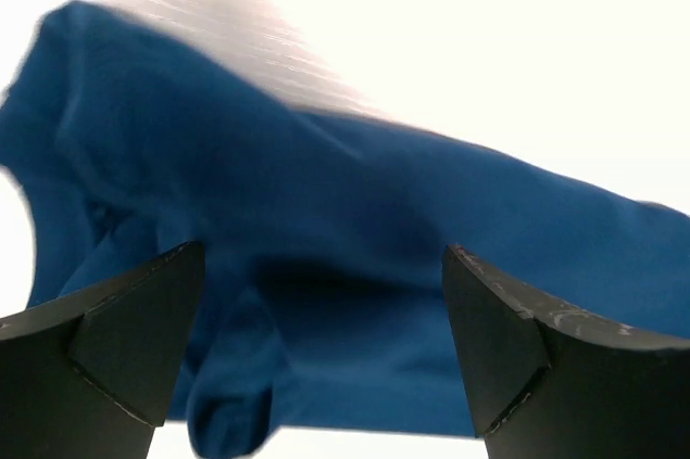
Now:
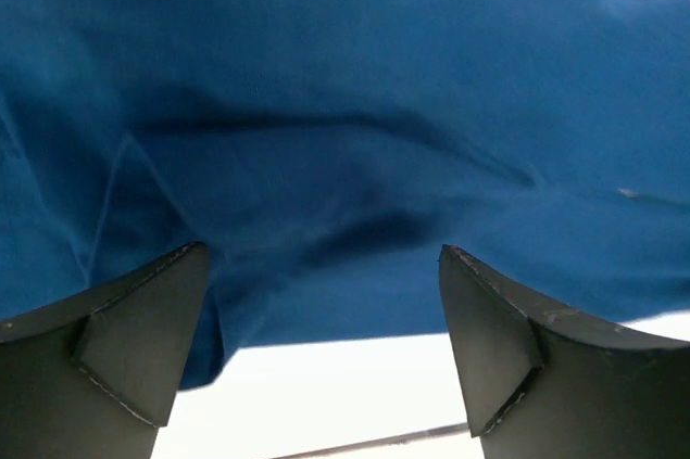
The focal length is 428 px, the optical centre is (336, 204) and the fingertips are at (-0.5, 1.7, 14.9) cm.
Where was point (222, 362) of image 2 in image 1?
[265, 436]
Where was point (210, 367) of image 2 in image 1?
[253, 436]
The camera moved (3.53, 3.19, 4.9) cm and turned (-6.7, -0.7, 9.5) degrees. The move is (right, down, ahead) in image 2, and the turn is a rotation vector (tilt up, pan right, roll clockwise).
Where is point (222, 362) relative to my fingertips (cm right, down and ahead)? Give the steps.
Match in image 1: (265, 436)
Lens distortion: small
With the camera's turn undone = (265, 436) rotated by (6.7, 0.7, -9.5) degrees = (307, 382)
Shift in x = 307 − 222 = 85 px
Pixels from centre = 307 − 336 = -29 px
Depth = (focal length × move right − pixels from centre × move ahead) ÷ shift = (428 × 3.53 − (-29) × 4.9) ÷ 85 = (1510.84 − (-142.1)) ÷ 85 = 1652.94 ÷ 85 = 19.4 cm
Right of the camera = (x − centre x) × depth ÷ focal length = (222 − 336) × 19.4 ÷ 428 = -5.2 cm
Down from the camera = (y − centre y) × depth ÷ focal length = (362 − 204) × 19.4 ÷ 428 = 7.2 cm
Offset = (right, down, depth) − fingertips = (-5.2, 7.2, 19.4) − (-0.5, 1.7, 14.9) = (-4.7, 5.5, 4.5) cm
Between the fingers? no
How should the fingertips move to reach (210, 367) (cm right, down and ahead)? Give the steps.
Match in image 1: (253, 436)
Lens distortion: small
With the camera's turn undone = (253, 436) rotated by (6.7, 0.7, -9.5) degrees = (296, 384)
Shift in x = 296 − 210 = 86 px
Pixels from centre = 296 − 336 = -40 px
Depth = (focal length × move right − pixels from centre × move ahead) ÷ shift = (428 × 3.53 − (-40) × 4.9) ÷ 86 = (1510.84 − (-196)) ÷ 86 = 1706.84 ÷ 86 = 19.8 cm
Right of the camera = (x − centre x) × depth ÷ focal length = (210 − 336) × 19.8 ÷ 428 = -5.8 cm
Down from the camera = (y − centre y) × depth ÷ focal length = (367 − 204) × 19.8 ÷ 428 = 7.5 cm
Offset = (right, down, depth) − fingertips = (-5.8, 7.5, 19.8) − (-0.5, 1.7, 14.9) = (-5.3, 5.8, 4.9) cm
Between the fingers? no
